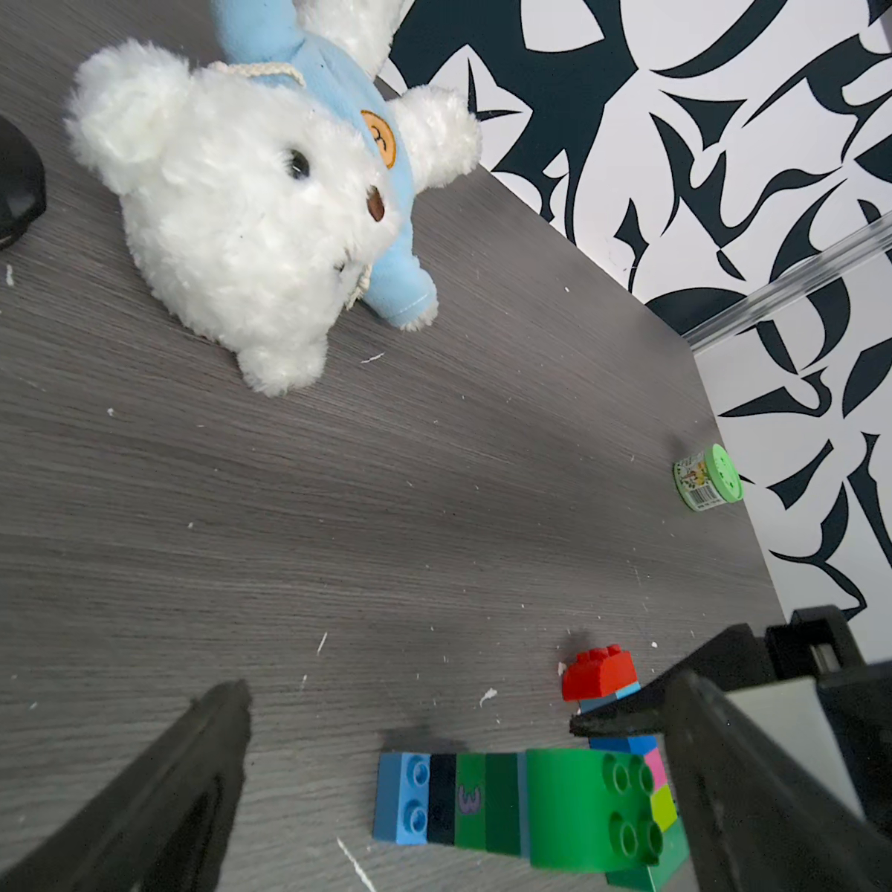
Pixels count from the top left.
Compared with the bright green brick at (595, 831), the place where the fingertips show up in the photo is higher.
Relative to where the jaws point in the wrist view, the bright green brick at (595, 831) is 3.8 inches down.
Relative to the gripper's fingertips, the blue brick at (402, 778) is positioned 0.9 inches left, 5.5 inches down and 2.7 inches forward.
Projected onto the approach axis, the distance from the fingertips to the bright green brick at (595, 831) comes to 1.1 inches.
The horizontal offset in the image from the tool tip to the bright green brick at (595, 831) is 1.8 inches right.
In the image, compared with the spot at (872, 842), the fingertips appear higher.
